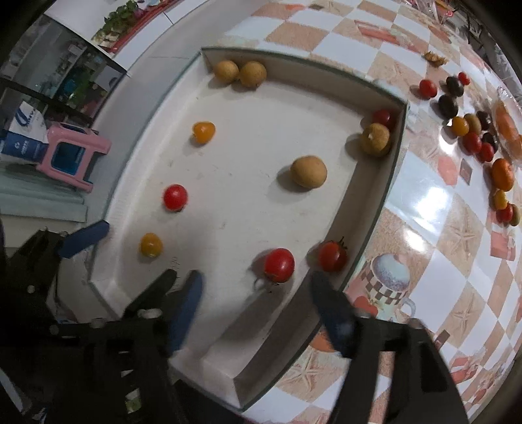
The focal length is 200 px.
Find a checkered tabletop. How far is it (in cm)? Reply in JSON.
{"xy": [421, 196], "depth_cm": 13.1}
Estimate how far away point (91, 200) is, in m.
0.996
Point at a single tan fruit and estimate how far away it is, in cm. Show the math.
Pixel: (308, 172)
Opposite edges: (304, 156), (313, 189)
Size in pixels = √((313 - 304)² + (189 - 156)²) = 34 px
Actual size ≈ 2.4 cm
Depth = focal length × actual size / size in pixels = 200 × 2.4 / 34 = 14.1 cm
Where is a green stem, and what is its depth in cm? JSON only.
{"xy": [341, 244], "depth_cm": 13.2}
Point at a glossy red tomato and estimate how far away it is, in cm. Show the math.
Pixel: (279, 264)
Opposite edges: (263, 266), (294, 266)
Size in pixels = 294 - 263 = 31 px
Actual size ≈ 2.1 cm
Depth = focal length × actual size / size in pixels = 200 × 2.1 / 31 = 13.5 cm
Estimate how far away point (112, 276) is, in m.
0.192
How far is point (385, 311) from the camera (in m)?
0.133
